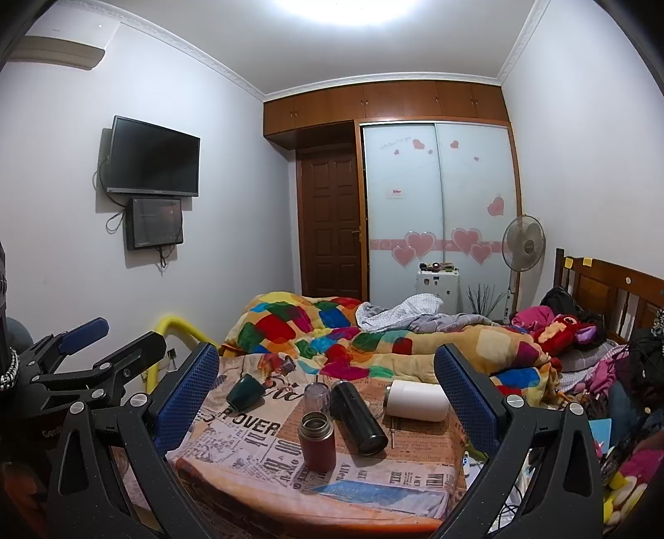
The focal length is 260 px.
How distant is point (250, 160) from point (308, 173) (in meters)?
0.955

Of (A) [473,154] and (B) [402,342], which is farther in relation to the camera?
(A) [473,154]

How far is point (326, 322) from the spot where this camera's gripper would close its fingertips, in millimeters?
1151

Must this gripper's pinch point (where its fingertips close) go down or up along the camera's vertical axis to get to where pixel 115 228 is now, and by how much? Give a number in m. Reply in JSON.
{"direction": "up", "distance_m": 0.283}

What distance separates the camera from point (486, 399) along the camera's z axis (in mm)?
69

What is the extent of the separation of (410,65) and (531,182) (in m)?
1.509

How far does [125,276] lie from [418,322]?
4.938 ft

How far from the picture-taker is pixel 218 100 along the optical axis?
1.686 meters

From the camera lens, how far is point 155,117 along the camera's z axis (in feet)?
3.738

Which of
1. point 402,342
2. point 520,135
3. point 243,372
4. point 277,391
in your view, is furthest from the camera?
point 520,135

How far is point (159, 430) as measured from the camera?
2.57 inches

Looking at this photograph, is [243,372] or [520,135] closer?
[243,372]

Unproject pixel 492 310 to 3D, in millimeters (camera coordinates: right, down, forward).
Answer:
(1572, 338, 1997)

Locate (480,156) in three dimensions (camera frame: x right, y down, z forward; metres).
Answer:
(1.444, -1.091, 1.861)

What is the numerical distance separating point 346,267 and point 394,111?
1.859 meters

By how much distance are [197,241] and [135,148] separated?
0.831 metres

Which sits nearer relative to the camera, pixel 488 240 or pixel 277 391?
pixel 277 391

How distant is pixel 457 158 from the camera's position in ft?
6.383

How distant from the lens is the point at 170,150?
126.7cm

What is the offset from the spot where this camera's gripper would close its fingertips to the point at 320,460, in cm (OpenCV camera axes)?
(-0.7, 28.3, 22.8)

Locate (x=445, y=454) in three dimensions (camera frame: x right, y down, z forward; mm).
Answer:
(235, 346, 362)

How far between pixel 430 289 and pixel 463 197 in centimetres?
90.6

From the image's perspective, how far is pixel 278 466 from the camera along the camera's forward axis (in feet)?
1.255

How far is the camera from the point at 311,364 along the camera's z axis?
0.939 metres

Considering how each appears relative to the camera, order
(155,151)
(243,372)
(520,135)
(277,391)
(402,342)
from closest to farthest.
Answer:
(277,391) → (243,372) → (402,342) → (155,151) → (520,135)

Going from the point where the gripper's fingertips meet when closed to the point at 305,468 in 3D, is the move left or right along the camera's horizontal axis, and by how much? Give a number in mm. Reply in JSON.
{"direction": "left", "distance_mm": 35}

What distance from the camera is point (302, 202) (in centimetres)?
312.9
